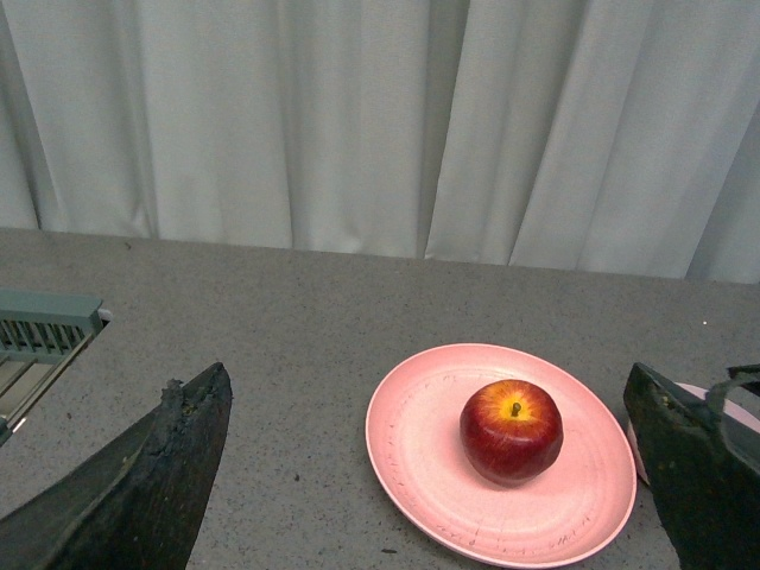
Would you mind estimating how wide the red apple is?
7.9 cm.
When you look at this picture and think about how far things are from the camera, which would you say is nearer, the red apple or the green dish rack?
The red apple.
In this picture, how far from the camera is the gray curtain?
59.1 cm.
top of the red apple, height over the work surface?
8.1 cm.
